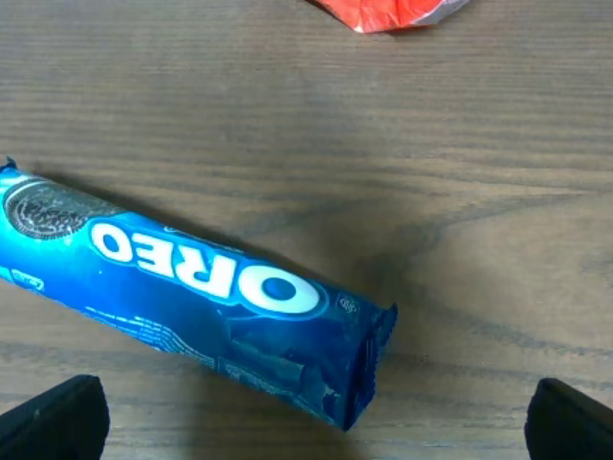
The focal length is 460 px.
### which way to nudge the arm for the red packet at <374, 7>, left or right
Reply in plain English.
Relative to the gripper, the red packet at <374, 7> is on the right.

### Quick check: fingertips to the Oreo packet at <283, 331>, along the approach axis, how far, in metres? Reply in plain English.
The approach depth from the fingertips to the Oreo packet at <283, 331> is about 0.057 m.

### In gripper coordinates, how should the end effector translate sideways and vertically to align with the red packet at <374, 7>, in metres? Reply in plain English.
The in-plane displacement from the gripper axis to the red packet at <374, 7> amounts to 0.032 m right and 0.076 m up.

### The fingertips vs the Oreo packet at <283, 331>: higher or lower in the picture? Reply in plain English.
The fingertips are lower in the picture.

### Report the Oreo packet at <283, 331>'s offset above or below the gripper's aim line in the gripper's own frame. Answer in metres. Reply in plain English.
The TCP, moving up or down in the tool frame to center on the Oreo packet at <283, 331>, needs to go 0.026 m down.

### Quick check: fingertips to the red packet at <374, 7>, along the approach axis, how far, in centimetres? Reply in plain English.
Along where the gripper points, the separation between its tips and the red packet at <374, 7> is 19.7 cm.

